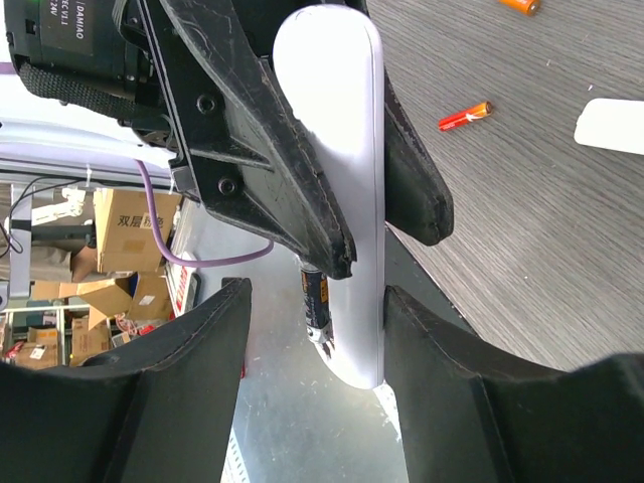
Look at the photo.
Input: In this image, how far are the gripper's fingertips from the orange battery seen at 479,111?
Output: 8 inches
